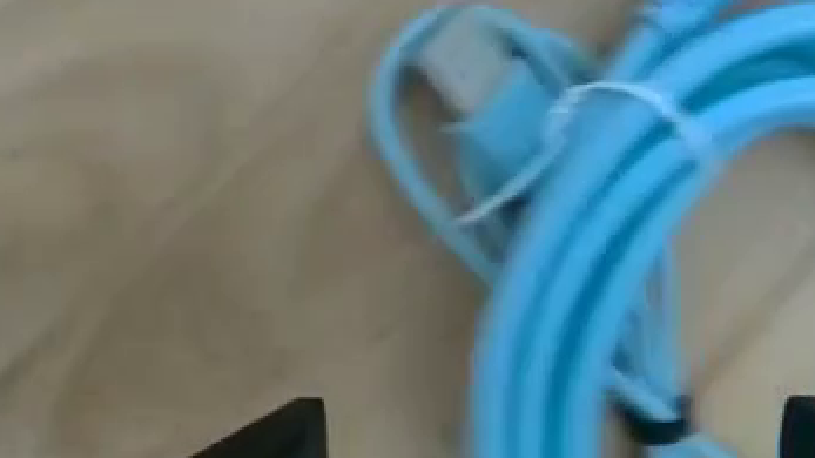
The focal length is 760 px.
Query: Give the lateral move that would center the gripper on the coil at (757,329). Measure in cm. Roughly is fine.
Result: Probably 5 cm right.
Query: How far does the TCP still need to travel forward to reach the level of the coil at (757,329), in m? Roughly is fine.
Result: That'd be 0.05 m.
